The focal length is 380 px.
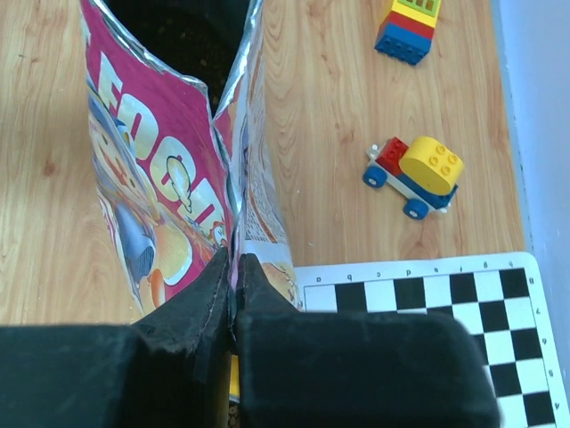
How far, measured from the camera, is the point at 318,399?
0.030 meters

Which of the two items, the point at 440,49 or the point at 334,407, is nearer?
the point at 334,407

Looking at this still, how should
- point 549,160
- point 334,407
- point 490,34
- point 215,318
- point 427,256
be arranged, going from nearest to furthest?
point 334,407 < point 215,318 < point 427,256 < point 549,160 < point 490,34

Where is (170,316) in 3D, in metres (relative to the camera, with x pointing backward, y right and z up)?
(-0.081, -0.025, -0.022)

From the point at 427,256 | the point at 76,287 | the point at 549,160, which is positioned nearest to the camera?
the point at 76,287

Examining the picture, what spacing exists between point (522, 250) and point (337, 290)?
0.265m

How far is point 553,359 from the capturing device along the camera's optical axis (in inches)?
19.70

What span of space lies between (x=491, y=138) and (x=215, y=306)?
562 mm

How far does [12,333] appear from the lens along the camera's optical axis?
0.103 feet

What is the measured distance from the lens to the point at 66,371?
0.030 m

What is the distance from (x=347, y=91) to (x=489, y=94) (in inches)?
8.47

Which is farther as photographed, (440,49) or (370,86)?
(440,49)

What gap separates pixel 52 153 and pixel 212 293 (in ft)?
1.285

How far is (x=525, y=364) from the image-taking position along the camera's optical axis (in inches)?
19.33

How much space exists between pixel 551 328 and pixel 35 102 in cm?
68.5

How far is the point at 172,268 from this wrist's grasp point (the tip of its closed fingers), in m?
0.066

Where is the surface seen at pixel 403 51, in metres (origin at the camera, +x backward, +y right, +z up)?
(-0.518, 0.155, 0.216)

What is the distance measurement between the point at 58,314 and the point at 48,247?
7.0 centimetres

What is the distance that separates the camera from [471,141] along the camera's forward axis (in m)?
0.539

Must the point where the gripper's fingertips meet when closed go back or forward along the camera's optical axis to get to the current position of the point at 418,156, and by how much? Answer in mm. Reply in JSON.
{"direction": "forward", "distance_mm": 266}

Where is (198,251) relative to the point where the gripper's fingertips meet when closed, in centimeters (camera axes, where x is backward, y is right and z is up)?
(-3.1, -2.3, -0.1)

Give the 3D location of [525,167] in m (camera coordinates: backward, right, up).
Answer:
(-0.558, 0.333, 0.065)

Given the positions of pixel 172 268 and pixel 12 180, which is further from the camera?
pixel 12 180

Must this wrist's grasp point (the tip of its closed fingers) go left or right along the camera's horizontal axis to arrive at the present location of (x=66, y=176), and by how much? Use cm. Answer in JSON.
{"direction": "left", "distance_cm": 22.0}

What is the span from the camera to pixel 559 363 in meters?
0.505

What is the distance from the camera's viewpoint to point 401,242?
19.00 inches

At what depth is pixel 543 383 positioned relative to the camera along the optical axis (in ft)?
1.614
